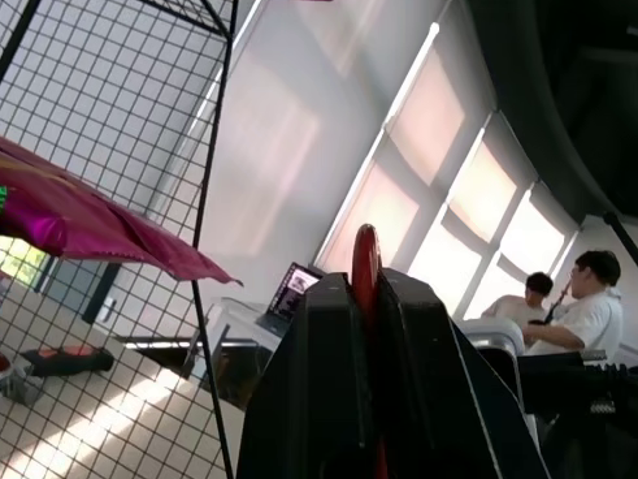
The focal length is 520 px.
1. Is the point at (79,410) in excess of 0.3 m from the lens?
Yes.
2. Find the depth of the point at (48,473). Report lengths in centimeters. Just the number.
38
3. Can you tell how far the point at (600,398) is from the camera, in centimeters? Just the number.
18
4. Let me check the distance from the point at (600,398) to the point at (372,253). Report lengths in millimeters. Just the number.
133
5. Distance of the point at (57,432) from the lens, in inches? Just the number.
17
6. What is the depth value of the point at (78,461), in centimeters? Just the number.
41
